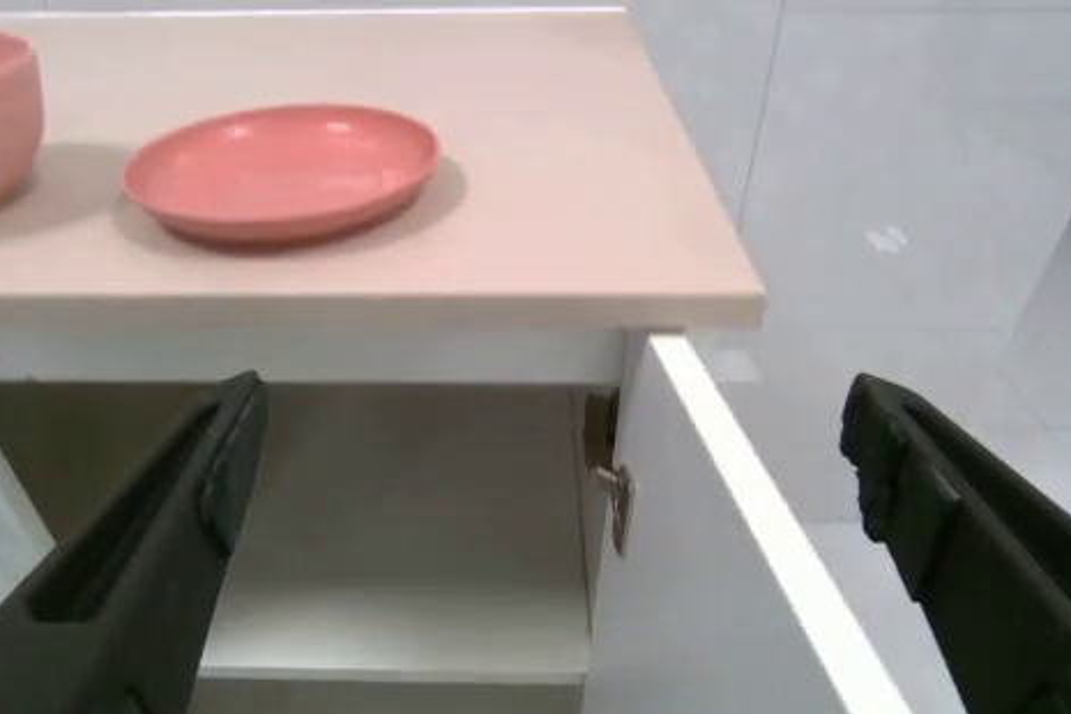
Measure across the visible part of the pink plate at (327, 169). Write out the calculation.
Real size ≈ 16.2 cm
Endpoints: (128, 191), (437, 157)
Apparent size = √((437 − 128)² + (191 − 157)²) = 311 px
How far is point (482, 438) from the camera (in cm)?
77.8
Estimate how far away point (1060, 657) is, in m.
0.077
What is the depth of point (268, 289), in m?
0.330
